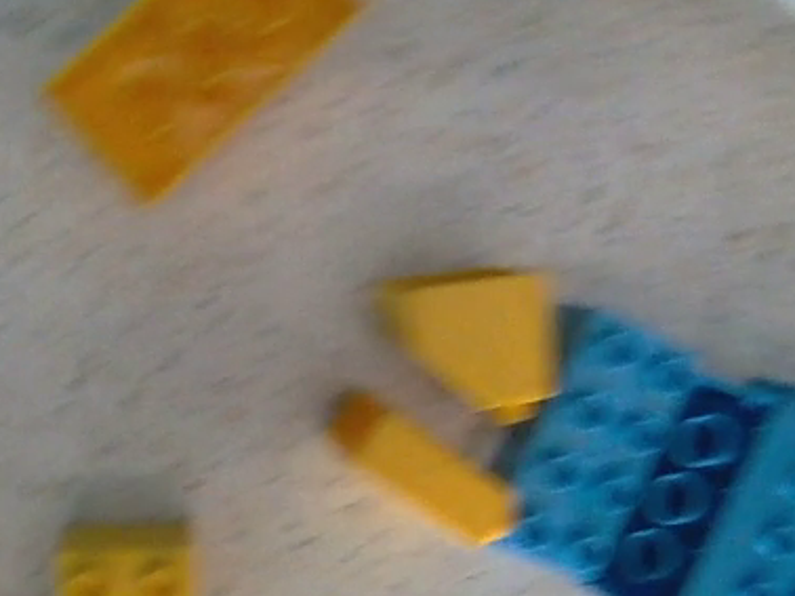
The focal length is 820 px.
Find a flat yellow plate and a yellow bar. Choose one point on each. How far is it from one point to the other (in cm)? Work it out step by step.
Flat yellow plate: pixel (202, 45), depth ≈ 16.8 cm
Yellow bar: pixel (421, 464), depth ≈ 18.3 cm
Gap in the image plane ≈ 9.9 cm
Depth gap = 18.3 - 16.8 = 1.5 cm
Straight-line distance = √(gap in the image plane² + depth gap²) = √(9.9² + 1.5²) = 10.0 cm
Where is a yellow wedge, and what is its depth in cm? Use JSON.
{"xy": [476, 338], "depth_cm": 17.9}
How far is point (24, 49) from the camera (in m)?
0.181
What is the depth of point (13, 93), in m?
0.183
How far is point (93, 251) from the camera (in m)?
0.192
